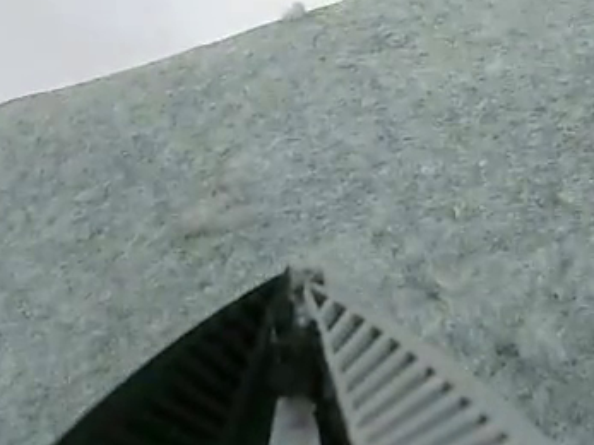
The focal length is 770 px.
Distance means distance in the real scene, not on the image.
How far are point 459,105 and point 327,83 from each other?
89 mm

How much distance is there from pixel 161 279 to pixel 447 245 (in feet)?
0.449

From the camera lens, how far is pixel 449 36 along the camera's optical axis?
0.453 metres

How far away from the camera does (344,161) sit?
39.8 centimetres

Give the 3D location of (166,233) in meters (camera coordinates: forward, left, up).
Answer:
(0.400, 0.066, -0.006)

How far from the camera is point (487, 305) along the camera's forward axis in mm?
306

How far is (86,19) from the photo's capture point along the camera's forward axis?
0.523 metres

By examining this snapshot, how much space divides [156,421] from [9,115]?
1.618ft

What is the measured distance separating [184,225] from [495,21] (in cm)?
21.8

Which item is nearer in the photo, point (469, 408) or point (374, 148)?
point (469, 408)

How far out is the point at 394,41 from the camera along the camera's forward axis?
466mm

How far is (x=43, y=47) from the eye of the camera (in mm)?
535

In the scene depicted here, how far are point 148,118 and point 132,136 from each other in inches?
0.64

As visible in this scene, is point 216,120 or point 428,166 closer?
point 428,166

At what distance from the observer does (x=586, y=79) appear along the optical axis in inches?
15.18

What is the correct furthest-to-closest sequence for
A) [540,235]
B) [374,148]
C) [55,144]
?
[55,144], [374,148], [540,235]

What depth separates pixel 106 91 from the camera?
0.532m

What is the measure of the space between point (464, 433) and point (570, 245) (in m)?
0.237

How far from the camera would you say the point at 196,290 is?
0.362 meters

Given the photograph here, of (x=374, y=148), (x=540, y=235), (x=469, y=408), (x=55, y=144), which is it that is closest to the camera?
(x=469, y=408)

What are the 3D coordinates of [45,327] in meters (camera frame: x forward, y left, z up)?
(0.378, 0.119, -0.050)

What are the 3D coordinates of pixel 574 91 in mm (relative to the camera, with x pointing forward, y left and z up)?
(382, -140, 66)
